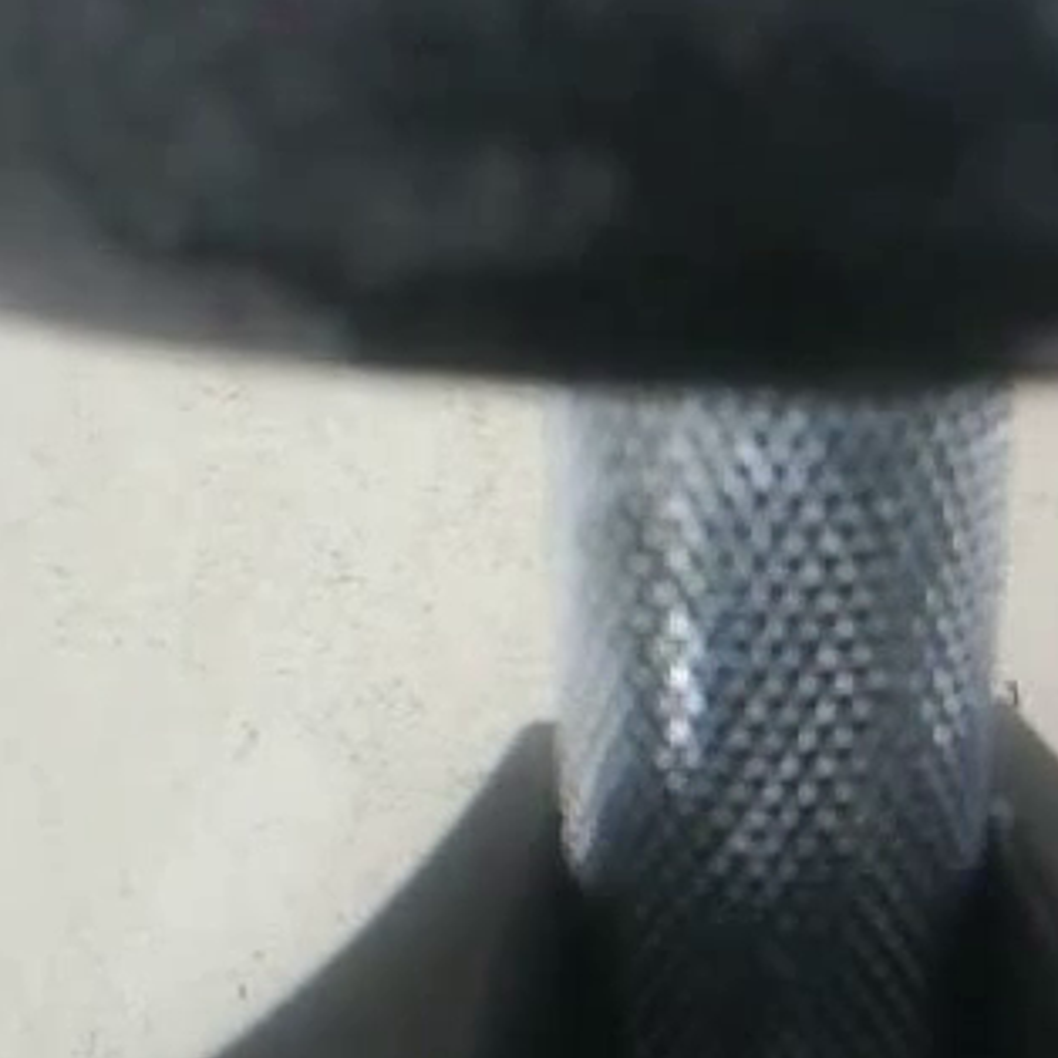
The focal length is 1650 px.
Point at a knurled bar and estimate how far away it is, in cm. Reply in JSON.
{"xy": [780, 709], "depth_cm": 9.0}
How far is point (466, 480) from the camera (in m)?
0.26
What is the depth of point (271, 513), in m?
0.27
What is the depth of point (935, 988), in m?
0.10
